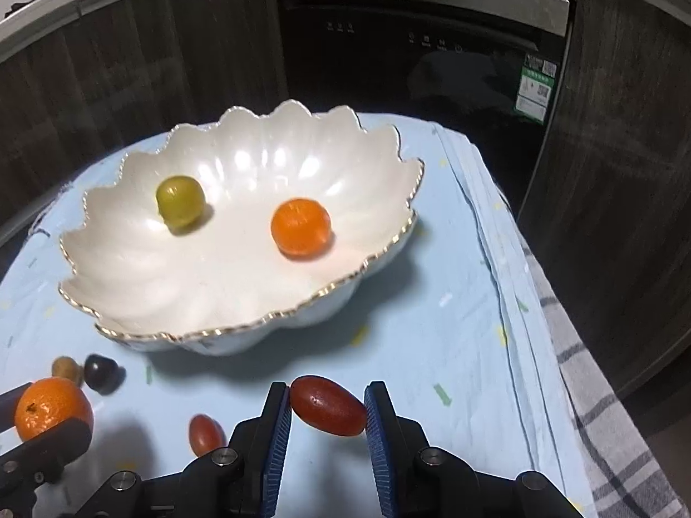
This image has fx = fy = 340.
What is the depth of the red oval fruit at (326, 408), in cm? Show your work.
Physical size ≈ 1.8 cm
Edge pixels: (316, 429), (339, 384)
Apparent size = sqrt((339 - 316)^2 + (429 - 384)^2) = 51 px
Distance from the camera = focal length * physical size / apparent size = 340 * 1.8 / 51 = 12.0 cm
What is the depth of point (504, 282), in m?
0.23
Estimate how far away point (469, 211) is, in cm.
28.3
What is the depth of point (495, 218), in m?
0.27
